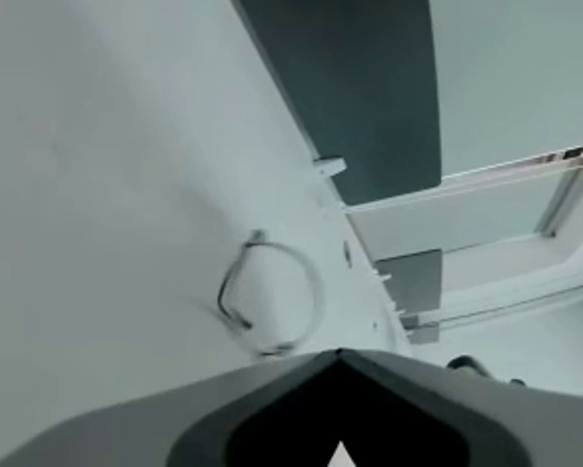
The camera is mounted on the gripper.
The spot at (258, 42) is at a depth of thirty-eight centimetres.
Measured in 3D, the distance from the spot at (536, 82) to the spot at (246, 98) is sixty-seven centimetres.
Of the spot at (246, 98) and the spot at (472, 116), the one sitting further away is the spot at (472, 116).
